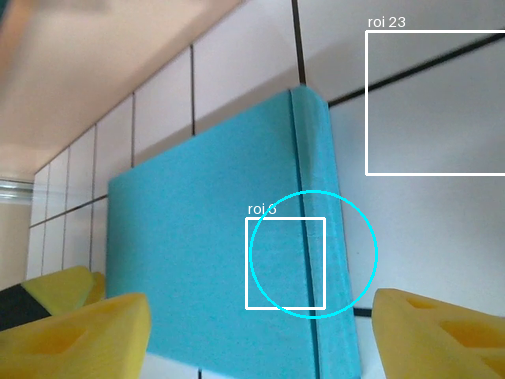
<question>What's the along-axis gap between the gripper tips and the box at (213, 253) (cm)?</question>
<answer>6.6 cm</answer>
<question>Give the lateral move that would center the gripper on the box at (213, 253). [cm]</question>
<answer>left: 2.3 cm</answer>
